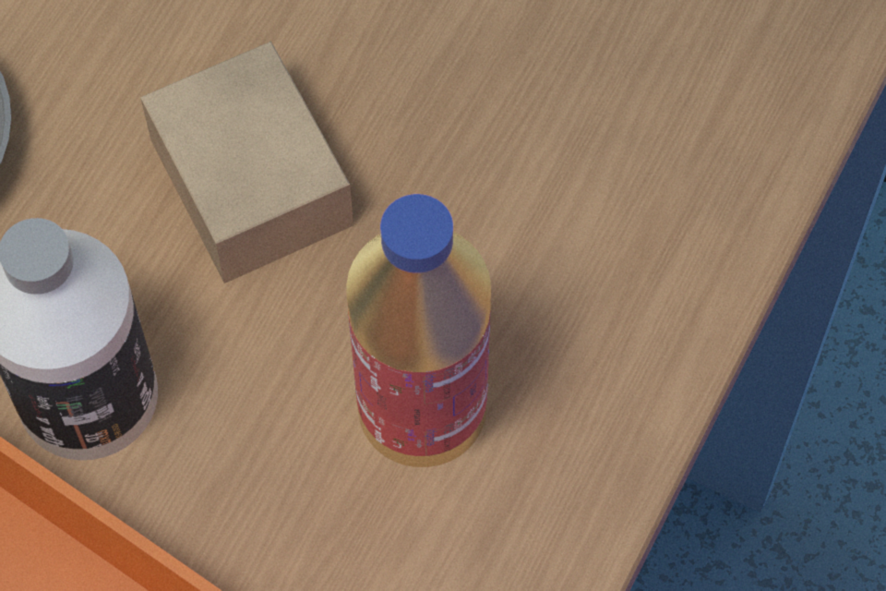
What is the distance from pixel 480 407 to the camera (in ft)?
3.579

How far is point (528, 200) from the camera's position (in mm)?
1176

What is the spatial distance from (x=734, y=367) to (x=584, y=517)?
0.109 m

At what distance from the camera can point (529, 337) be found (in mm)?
1144

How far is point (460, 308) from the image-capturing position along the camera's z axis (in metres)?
0.985

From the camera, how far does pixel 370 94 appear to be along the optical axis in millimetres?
1203

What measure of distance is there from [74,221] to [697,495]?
2.976 ft

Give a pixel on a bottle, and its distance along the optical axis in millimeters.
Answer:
(420, 335), 985 millimeters

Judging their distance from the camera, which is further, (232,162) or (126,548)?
(232,162)

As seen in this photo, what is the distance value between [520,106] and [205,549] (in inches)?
11.23

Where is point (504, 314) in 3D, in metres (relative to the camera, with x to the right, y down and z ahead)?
(0.030, 0.009, 1.150)

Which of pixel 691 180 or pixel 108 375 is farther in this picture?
pixel 691 180

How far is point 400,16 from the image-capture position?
1.223 meters

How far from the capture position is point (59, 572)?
3.579 ft

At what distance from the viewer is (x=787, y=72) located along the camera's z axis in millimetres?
1208

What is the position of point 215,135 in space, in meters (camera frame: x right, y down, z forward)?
(-0.112, -0.079, 1.140)

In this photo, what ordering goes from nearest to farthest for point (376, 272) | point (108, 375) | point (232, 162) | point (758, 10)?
point (376, 272) → point (108, 375) → point (232, 162) → point (758, 10)

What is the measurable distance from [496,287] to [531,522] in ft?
0.408
